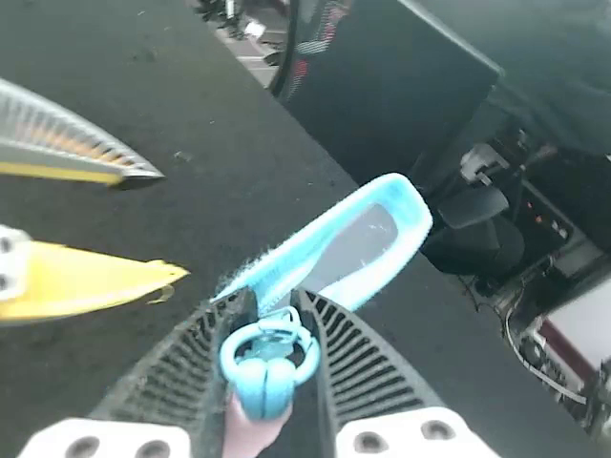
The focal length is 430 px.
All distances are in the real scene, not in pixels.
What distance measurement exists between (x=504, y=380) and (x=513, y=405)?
0.080ft

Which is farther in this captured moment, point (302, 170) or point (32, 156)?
point (302, 170)

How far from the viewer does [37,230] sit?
324 millimetres

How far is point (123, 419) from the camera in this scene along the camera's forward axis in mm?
77

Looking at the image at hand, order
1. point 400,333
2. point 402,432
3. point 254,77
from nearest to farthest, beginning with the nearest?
point 402,432 < point 400,333 < point 254,77

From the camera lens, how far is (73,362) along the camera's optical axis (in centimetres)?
28.1

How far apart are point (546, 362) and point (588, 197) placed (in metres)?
0.503

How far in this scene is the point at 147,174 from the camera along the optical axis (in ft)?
0.528

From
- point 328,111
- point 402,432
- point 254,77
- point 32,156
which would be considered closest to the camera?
point 402,432

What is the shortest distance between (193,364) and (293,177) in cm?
39.6

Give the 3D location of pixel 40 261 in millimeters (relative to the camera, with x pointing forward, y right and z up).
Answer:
(123, -73, -10)

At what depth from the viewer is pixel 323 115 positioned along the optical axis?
2.530 ft

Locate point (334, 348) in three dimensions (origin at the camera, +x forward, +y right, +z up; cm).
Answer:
(10.1, 0.8, -2.9)

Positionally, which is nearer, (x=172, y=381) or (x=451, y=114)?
(x=172, y=381)

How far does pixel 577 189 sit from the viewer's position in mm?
1258

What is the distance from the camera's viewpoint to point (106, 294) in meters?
0.142

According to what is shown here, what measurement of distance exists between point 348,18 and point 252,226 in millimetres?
419

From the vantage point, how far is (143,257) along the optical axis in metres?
0.346

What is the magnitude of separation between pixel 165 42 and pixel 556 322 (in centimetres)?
144.7

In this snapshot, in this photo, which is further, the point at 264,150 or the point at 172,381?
the point at 264,150

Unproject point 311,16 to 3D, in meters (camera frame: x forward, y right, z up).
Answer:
(0.713, 0.019, 0.342)

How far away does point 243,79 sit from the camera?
21.92 inches

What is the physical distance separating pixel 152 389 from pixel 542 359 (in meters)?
1.509
